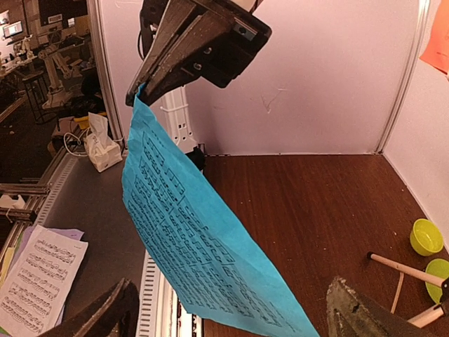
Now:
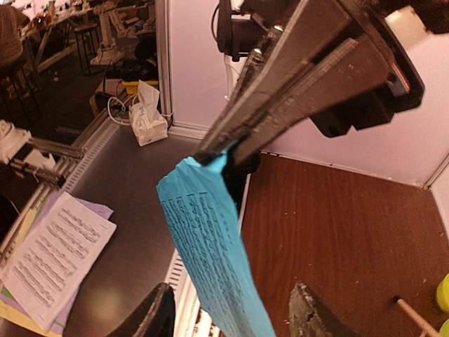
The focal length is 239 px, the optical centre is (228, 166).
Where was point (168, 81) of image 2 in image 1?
[114, 109]
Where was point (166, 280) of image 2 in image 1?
[142, 283]
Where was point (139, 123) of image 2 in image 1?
[94, 151]
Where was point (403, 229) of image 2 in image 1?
[360, 193]
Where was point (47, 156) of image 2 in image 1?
[16, 198]
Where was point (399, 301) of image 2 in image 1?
[372, 256]
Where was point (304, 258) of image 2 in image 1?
[267, 237]
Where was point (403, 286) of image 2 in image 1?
[374, 243]
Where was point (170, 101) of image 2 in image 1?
[119, 127]
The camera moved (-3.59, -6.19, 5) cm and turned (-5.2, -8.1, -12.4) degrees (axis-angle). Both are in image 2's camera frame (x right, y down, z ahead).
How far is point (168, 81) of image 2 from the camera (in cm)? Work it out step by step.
Match in image 1: (114, 109)
Lens distortion: too large to triangulate
Depth by eye ≈ 64.8 cm
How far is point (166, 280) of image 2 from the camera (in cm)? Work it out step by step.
Match in image 1: (142, 283)
Lens distortion: too large to triangulate
Depth by eye ≈ 43.0 cm
